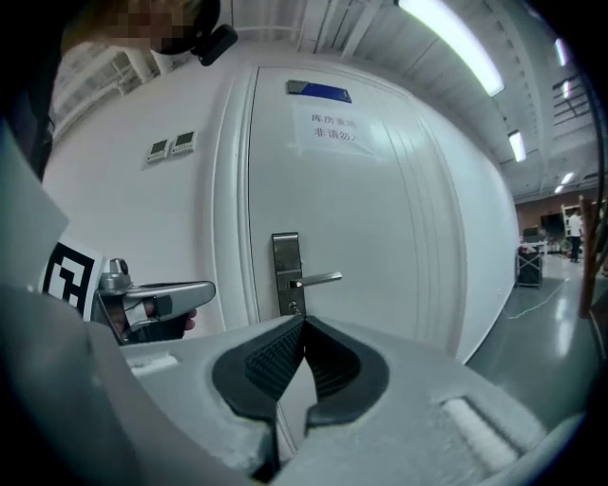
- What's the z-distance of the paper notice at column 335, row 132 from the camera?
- 42.9 centimeters
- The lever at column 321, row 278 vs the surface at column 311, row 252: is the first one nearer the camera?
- yes
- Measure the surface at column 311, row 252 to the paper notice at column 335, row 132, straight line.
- 42.7 centimeters
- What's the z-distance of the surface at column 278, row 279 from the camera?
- 35.8 centimeters
